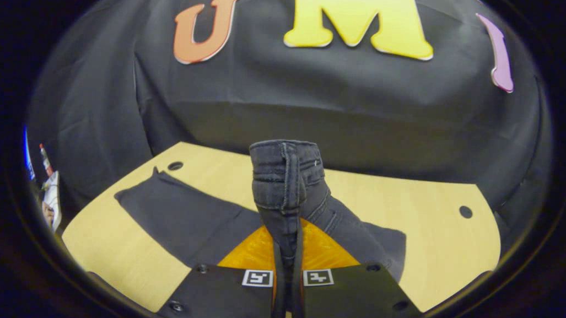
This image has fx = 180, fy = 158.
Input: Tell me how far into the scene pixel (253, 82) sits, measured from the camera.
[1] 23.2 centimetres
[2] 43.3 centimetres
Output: [2]
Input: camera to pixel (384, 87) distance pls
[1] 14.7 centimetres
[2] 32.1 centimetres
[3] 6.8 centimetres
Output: [2]
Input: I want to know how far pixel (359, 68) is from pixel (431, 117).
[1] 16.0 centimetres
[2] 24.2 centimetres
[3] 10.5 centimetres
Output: [2]
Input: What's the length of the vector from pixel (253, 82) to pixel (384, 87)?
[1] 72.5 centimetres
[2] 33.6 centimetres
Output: [2]
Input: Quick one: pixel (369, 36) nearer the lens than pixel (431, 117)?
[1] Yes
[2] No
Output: [1]
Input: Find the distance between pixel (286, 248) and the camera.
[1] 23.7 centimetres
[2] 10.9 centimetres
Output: [2]
